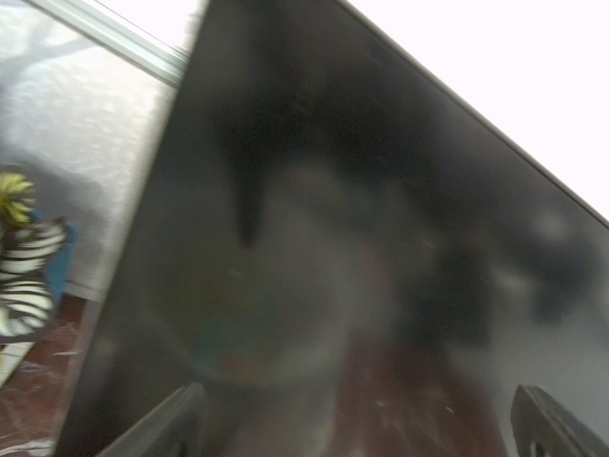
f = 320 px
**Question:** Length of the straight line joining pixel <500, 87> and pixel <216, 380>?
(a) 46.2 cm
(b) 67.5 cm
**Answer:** a

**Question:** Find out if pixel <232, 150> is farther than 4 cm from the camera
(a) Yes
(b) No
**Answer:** a

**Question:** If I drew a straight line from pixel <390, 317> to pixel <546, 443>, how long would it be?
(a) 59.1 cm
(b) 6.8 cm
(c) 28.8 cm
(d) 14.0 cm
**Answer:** b

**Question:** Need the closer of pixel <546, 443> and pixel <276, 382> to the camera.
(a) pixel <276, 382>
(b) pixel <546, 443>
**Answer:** b

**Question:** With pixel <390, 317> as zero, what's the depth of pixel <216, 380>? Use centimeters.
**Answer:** 2.9 cm

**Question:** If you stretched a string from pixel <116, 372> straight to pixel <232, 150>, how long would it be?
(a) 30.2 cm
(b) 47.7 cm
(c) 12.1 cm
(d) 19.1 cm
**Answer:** c

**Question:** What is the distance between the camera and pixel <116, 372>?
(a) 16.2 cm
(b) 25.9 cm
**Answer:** a

